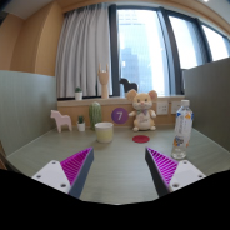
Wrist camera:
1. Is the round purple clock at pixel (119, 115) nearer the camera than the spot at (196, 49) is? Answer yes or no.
yes
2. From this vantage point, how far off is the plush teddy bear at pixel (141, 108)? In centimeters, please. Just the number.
64.6
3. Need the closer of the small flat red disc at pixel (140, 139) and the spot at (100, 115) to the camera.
small flat red disc at pixel (140, 139)
